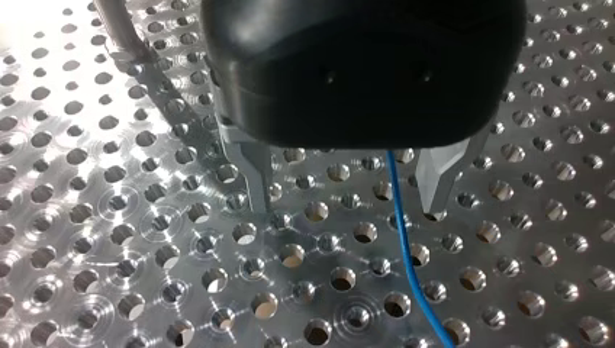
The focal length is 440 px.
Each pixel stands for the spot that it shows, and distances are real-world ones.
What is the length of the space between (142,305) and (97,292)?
17 millimetres

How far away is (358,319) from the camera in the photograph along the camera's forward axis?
0.15 metres

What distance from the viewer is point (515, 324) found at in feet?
0.48

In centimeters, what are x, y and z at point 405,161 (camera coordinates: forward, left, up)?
(18.1, -3.8, 1.1)

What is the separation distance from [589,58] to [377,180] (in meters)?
0.12

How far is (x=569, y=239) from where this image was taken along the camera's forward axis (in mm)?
163

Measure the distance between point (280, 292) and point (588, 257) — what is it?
11.0 centimetres

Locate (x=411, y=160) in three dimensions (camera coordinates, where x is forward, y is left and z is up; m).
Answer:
(0.180, -0.040, 0.011)

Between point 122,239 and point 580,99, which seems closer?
point 122,239

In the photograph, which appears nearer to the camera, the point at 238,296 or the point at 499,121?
the point at 238,296

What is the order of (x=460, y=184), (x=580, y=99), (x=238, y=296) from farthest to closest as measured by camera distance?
(x=580, y=99) > (x=460, y=184) > (x=238, y=296)

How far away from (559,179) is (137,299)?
0.541ft

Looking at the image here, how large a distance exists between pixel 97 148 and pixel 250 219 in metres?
0.07

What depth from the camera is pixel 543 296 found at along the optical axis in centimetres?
15.0

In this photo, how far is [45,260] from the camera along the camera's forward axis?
16.1 centimetres

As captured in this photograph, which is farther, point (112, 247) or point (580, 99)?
point (580, 99)

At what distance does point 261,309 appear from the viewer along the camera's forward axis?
0.497 feet

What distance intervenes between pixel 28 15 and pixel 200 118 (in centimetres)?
12.4

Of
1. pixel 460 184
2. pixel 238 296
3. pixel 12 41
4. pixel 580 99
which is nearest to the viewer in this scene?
pixel 238 296

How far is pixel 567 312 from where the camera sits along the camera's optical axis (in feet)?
0.48

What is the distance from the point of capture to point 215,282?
15.7cm

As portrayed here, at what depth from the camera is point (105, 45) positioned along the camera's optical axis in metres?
0.22

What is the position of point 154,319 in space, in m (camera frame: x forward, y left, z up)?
(0.148, 0.053, -0.044)
